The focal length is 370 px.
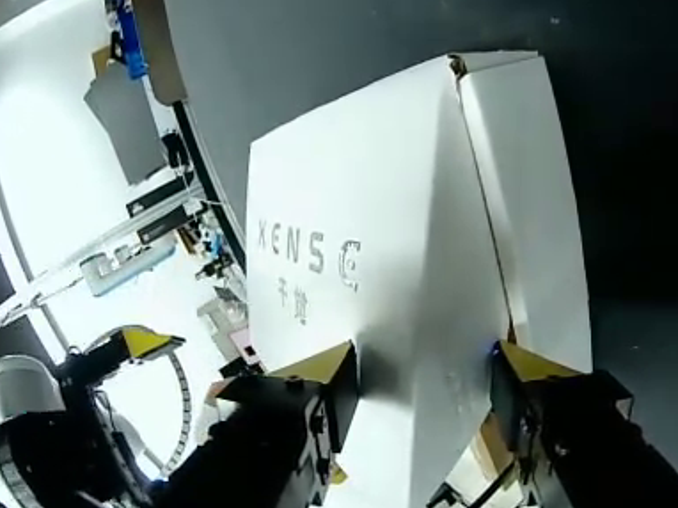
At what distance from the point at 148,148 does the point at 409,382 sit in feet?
10.447

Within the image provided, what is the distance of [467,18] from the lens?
0.337 ft

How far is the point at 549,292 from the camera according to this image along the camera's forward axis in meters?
0.102

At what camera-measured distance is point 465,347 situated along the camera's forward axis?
0.100m

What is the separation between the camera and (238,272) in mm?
1543

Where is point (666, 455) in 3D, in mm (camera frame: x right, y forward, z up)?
(145, 108, -106)

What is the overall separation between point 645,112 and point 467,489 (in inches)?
200.25

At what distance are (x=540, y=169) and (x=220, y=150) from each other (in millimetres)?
564

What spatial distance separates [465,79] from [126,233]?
1468 mm

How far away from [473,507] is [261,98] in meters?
1.390

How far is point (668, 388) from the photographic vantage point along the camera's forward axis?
0.317ft

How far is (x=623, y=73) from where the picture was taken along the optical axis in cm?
6.8

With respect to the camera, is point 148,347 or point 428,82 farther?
point 148,347

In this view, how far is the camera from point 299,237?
149 millimetres

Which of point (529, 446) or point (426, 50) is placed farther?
point (426, 50)

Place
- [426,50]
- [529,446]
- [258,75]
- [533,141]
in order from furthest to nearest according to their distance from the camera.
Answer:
[258,75] → [426,50] → [533,141] → [529,446]

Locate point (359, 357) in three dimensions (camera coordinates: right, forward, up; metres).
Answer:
(0.006, 0.118, -0.033)

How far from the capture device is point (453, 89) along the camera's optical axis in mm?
81

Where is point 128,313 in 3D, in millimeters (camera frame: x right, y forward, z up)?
(-1931, 2976, -564)

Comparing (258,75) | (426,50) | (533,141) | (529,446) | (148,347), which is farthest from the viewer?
(258,75)

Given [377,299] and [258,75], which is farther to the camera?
[258,75]

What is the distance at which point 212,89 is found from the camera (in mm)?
464

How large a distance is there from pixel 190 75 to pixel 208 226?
3.678 ft
